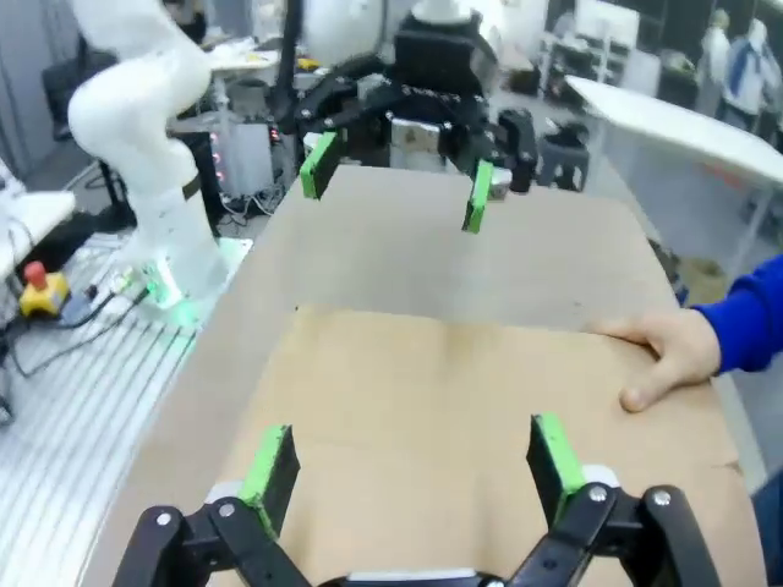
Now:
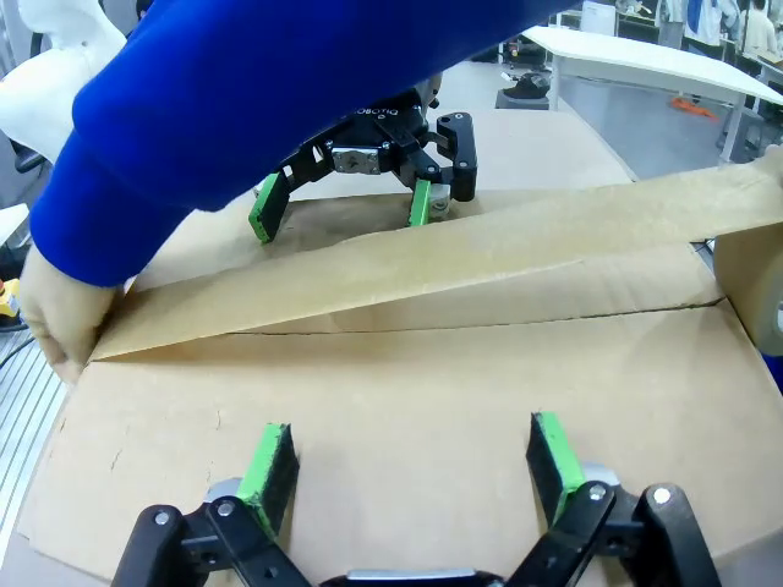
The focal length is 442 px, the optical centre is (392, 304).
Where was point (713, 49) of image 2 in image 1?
[752, 117]
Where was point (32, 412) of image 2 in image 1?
[78, 422]
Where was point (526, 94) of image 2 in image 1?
[568, 142]
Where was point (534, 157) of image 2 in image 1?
[590, 251]
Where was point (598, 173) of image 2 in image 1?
[645, 276]
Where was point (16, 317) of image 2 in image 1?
[57, 314]
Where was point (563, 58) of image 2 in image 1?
[614, 125]
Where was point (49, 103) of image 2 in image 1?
[133, 123]
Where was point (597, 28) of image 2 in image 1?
[640, 83]
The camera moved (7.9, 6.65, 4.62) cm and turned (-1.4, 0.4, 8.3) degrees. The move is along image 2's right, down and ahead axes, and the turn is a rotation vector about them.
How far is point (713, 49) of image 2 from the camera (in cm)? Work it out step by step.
Match in image 1: (752, 117)
Lens distortion: too large to triangulate
Depth by eye ≈ 307.8 cm
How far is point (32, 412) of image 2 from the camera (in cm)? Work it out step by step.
Match in image 1: (78, 422)
Lens distortion: too large to triangulate
Depth by eye ≈ 44.9 cm
